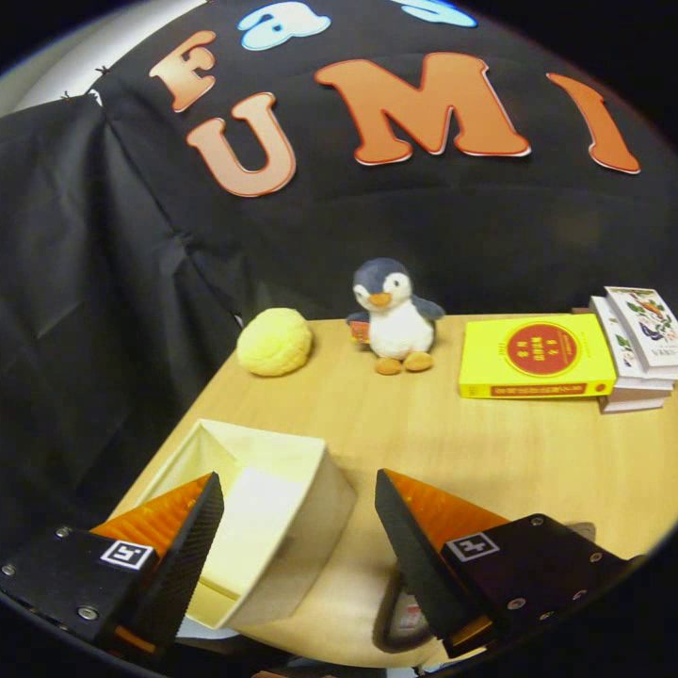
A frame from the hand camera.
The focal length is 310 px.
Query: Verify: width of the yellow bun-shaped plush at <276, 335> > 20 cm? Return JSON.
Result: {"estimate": false}
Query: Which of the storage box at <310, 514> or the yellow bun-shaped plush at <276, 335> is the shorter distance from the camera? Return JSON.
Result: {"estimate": "storage box"}
